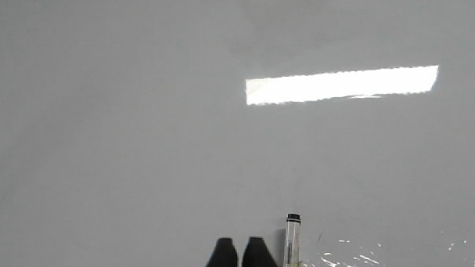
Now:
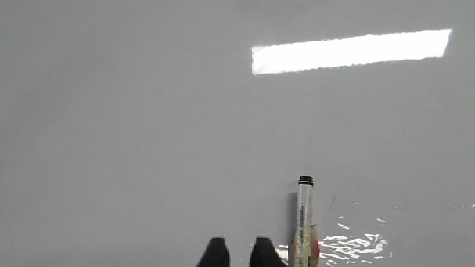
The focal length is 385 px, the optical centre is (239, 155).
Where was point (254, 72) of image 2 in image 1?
[246, 109]
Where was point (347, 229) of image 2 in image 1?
[333, 265]
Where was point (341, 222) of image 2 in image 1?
[327, 259]
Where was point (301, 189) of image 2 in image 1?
[289, 227]
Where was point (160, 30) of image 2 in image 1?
[156, 66]
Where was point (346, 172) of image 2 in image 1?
[332, 209]
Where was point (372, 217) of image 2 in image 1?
[357, 254]
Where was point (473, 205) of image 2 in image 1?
[455, 244]
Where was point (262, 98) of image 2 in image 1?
[253, 134]
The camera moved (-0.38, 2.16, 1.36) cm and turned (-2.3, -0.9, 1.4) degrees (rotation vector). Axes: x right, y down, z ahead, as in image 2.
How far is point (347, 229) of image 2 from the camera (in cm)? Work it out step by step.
In image 1: (333, 265)
Lens distortion: small
With the camera's turn undone = (333, 265) rotated by (2.3, 0.9, -1.4) degrees = (341, 246)
Parallax in y = 246 − 229 = 17 px
Pixels from centre = 246 − 155 = 91 px
Depth = (focal length × move down − pixels from centre × move ahead) / parallax = (385 × 2.16 − 91 × 1.36) / 17 = (831.6 − 123.76) / 17 = 707.84 / 17 = 41.6 cm
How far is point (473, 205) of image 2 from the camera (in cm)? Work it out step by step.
In image 1: (455, 244)
Lens distortion: small
With the camera's turn undone = (455, 244) rotated by (2.3, 0.9, -1.4) degrees = (463, 223)
Parallax in y = 223 − 205 = 18 px
Pixels from centre = 223 − 155 = 68 px
Depth = (focal length × move down − pixels from centre × move ahead) / parallax = (385 × 2.16 − 68 × 1.36) / 18 = (831.6 − 92.48) / 18 = 739.12 / 18 = 41.1 cm
